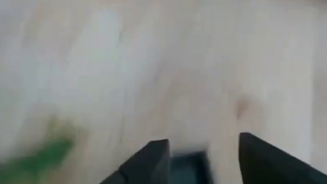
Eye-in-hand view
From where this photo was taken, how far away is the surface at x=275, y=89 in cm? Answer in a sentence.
The depth is 26.5 centimeters.
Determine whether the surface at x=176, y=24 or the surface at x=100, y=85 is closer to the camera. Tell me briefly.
the surface at x=100, y=85
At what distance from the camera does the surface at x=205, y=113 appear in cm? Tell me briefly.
Estimated at 23.9 centimeters.
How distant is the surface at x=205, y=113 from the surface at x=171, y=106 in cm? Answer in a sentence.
The distance is about 3.1 centimeters.
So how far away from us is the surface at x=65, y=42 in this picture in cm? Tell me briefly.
Looks like 24.5 centimeters.
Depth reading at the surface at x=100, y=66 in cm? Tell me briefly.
24.1 centimeters or so.
